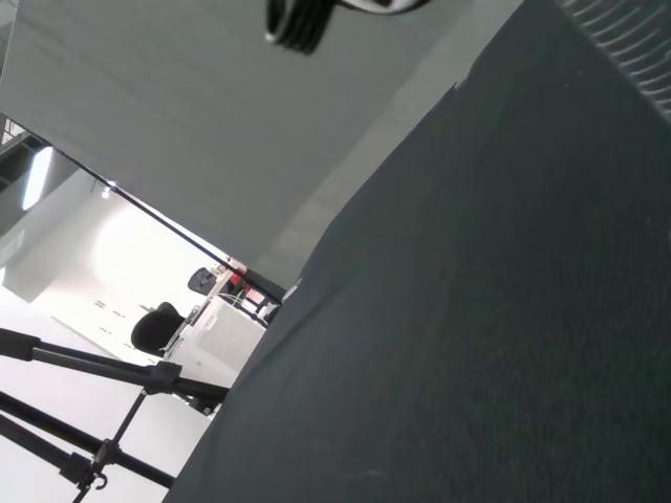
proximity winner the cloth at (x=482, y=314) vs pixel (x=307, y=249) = the cloth at (x=482, y=314)
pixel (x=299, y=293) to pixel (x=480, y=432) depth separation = 57 cm
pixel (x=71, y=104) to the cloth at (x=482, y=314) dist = 212 cm
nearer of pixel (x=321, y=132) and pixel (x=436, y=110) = pixel (x=436, y=110)
